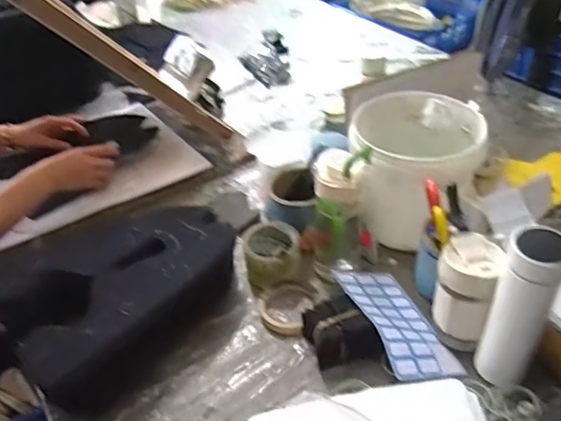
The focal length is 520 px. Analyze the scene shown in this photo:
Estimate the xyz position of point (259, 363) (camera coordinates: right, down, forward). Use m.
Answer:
(-0.029, 0.212, 0.725)

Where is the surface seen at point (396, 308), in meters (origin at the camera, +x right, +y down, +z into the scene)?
(0.171, 0.143, 0.763)

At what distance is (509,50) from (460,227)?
81.2 centimetres

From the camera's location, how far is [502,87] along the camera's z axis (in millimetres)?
1265

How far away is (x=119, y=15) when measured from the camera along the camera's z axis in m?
1.69

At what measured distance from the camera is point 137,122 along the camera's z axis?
3.682ft

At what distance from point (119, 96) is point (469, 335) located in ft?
3.29

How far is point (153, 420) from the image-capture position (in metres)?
0.67

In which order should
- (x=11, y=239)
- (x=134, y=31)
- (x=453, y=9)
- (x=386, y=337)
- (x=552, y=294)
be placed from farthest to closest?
(x=453, y=9), (x=134, y=31), (x=11, y=239), (x=386, y=337), (x=552, y=294)

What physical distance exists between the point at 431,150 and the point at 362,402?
435mm

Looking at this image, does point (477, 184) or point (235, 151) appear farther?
point (235, 151)

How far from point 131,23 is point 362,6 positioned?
54.27 inches

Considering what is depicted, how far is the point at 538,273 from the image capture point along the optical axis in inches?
21.53

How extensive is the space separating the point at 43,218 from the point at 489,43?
960 mm

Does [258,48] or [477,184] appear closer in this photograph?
[477,184]

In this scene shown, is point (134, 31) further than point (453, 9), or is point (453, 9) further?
point (453, 9)

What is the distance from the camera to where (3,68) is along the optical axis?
131.0 cm

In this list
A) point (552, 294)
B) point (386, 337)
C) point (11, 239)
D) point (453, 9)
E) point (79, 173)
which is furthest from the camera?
point (453, 9)

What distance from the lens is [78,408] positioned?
64.1 centimetres

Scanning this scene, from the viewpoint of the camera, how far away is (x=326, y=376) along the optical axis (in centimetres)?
69.5

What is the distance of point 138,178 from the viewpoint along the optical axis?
1046mm

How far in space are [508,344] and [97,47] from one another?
72.9 centimetres

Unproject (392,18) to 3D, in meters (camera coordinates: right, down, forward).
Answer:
(0.528, -0.901, 2.440)
